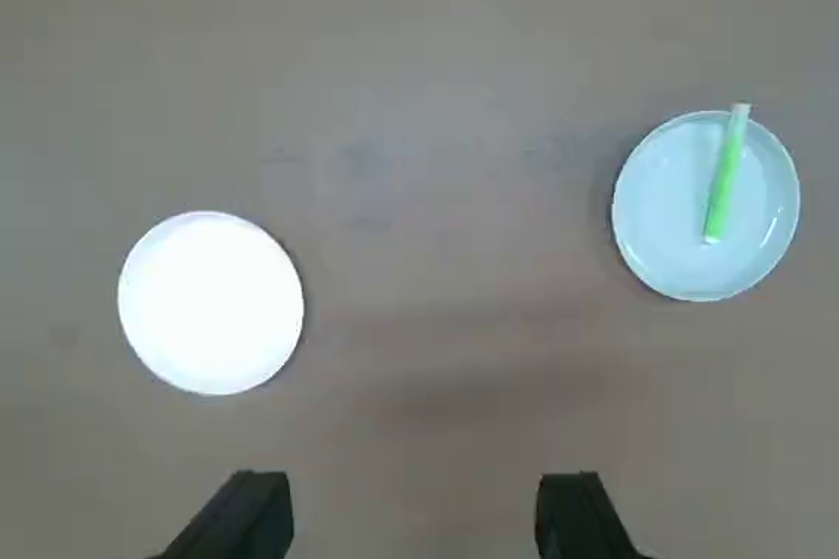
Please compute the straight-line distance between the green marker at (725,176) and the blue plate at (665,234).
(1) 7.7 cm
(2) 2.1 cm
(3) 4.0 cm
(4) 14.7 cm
1

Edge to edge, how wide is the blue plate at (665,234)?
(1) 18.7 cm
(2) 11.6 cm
1

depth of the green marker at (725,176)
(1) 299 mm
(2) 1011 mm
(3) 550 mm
3

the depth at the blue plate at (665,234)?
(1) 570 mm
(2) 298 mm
1

